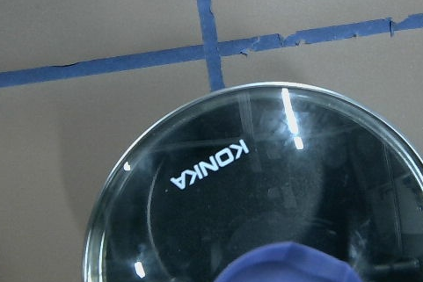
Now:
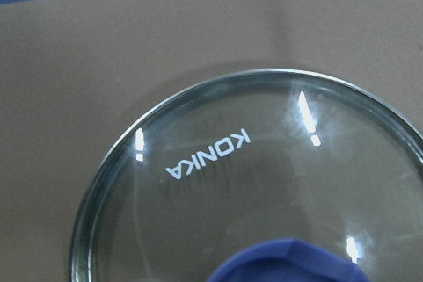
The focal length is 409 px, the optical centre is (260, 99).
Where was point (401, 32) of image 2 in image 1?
out of view
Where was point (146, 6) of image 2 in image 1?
out of view
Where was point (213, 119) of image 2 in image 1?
out of view
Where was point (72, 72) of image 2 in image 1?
out of view
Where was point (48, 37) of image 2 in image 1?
out of view
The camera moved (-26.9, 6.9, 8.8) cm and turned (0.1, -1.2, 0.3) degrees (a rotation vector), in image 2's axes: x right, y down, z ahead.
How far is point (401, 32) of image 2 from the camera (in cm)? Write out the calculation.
Match in image 1: out of view, so can't triangulate
Depth ~ 18.5 cm
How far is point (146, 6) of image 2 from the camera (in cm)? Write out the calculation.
Match in image 1: out of view, so can't triangulate
Depth ~ 18.0 cm
